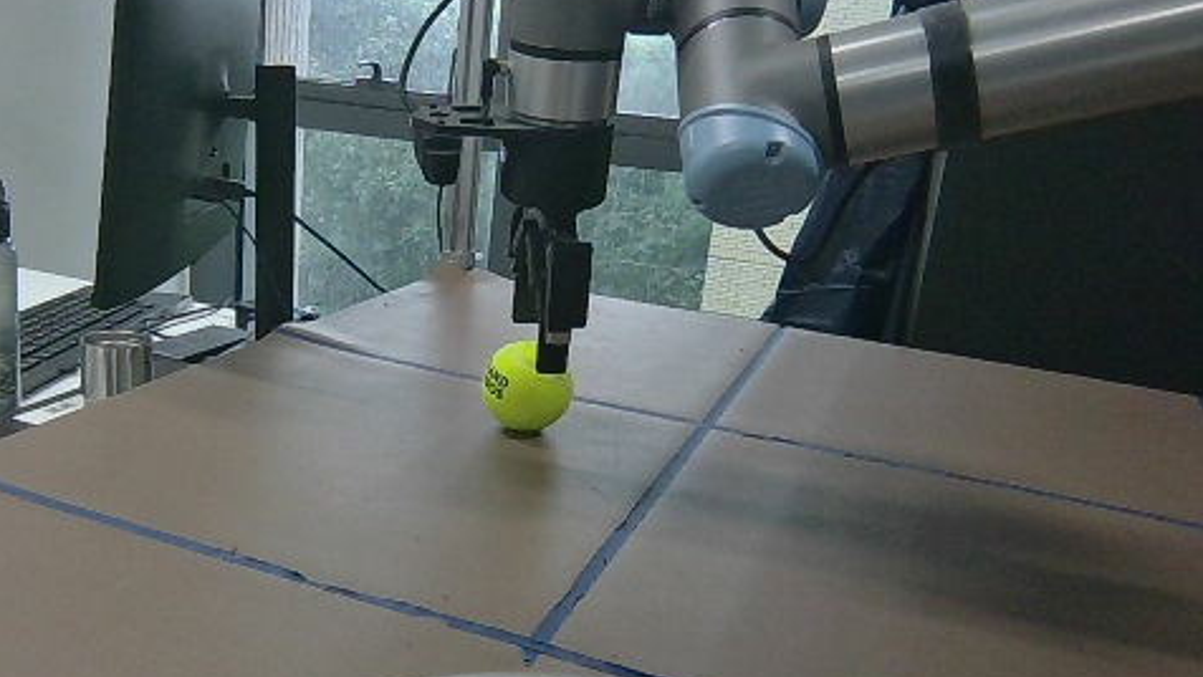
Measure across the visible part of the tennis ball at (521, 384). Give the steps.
Actual size ≈ 6.5 cm
Endpoints: (492, 356), (555, 418)
Size in pixels = √((555 − 492)² + (418 − 356)²) = 88 px
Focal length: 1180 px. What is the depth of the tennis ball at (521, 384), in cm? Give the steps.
Distance from the camera = focal length × actual size ÷ size in pixels = 1180 × 6.5 ÷ 88 = 87.2 cm
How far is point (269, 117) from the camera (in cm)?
119.8
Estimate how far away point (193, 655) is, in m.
0.541
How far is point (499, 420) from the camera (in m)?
0.872
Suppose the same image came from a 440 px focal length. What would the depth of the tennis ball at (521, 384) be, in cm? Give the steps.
Distance from the camera = focal length × actual size ÷ size in pixels = 440 × 6.5 ÷ 88 = 32.5 cm
